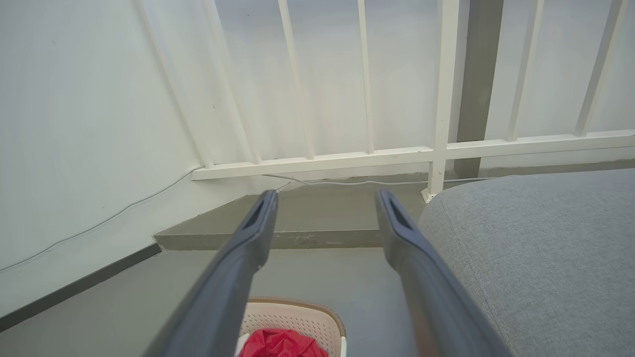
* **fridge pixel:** Not in the image.
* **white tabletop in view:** No.
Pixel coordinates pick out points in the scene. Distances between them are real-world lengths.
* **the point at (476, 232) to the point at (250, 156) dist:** 76.2 centimetres.
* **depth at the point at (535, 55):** 58.3 centimetres.
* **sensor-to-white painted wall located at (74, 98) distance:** 64.6 centimetres.
